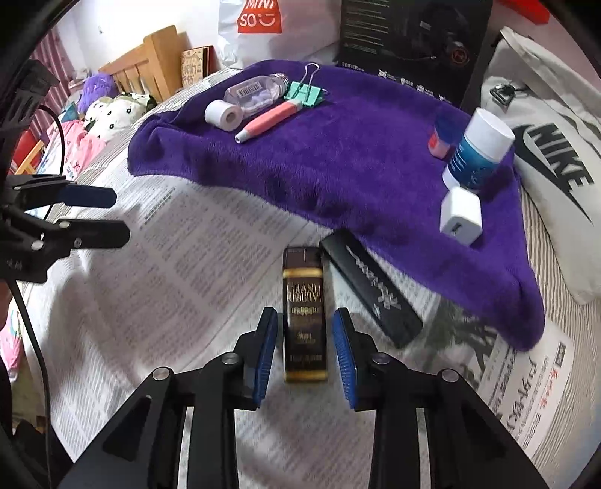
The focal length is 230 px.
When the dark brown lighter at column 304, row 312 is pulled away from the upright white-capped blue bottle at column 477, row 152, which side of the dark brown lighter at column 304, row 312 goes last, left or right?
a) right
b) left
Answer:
a) right
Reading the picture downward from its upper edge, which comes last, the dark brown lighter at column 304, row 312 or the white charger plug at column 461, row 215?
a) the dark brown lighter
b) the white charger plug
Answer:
a) the dark brown lighter
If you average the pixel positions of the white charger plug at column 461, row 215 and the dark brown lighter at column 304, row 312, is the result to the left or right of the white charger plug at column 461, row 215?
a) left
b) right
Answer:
a) left
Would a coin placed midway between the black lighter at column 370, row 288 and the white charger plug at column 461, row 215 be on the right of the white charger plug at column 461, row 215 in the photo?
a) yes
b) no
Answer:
b) no
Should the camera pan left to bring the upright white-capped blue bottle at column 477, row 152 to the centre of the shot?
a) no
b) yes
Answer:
a) no
